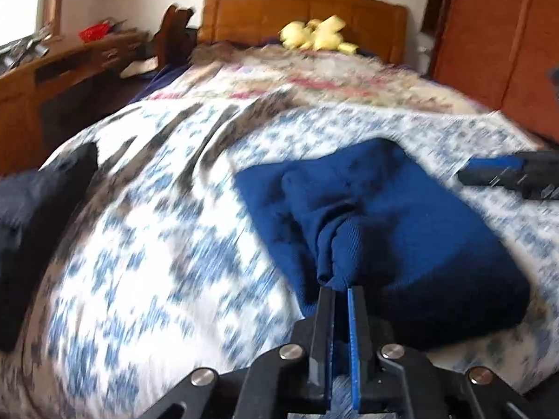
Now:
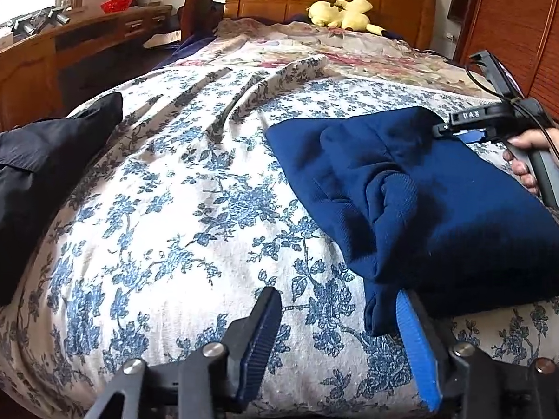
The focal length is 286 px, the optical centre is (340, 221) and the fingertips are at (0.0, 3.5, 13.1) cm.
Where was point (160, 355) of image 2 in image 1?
[149, 399]
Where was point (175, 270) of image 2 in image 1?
[155, 326]
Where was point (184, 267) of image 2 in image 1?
[162, 323]
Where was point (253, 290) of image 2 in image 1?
[220, 346]
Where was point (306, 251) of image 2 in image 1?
[266, 304]
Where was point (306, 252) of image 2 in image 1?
[267, 305]
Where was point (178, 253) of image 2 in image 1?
[156, 311]
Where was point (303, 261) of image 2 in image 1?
[263, 314]
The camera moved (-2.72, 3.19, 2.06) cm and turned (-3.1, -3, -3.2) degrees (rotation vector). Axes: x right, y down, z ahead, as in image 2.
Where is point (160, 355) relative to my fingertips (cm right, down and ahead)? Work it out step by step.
Match in image 1: (149, 399)
Lens distortion: too large to triangulate
Depth by eye ≈ 13.8 cm
Right of the camera ≈ -11.3 cm
Down from the camera ≈ 8.4 cm
Offset = (right, down, depth) - fingertips = (-11.3, 8.4, 13.8) - (0.0, 3.5, 13.1) = (-11.3, 4.9, 0.7) cm
If I closed now, would that point be between the fingertips? no
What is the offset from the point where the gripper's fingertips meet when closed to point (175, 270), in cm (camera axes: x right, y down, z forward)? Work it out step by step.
Match in image 1: (155, 326)
Lens distortion: too large to triangulate
Depth by eye ≈ 17.0 cm
Right of the camera ≈ -11.3 cm
Down from the camera ≈ 3.3 cm
Offset = (right, down, depth) - fingertips = (-11.3, 3.3, 17.0) - (0.0, 3.5, 13.1) = (-11.3, -0.2, 3.9) cm
If I closed now, would that point be between the fingertips? no
